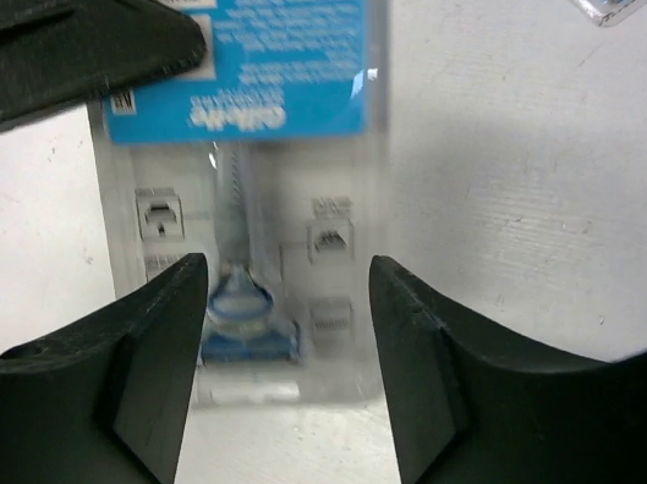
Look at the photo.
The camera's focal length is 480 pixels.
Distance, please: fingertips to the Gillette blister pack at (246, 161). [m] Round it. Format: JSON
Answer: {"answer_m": 0.03}
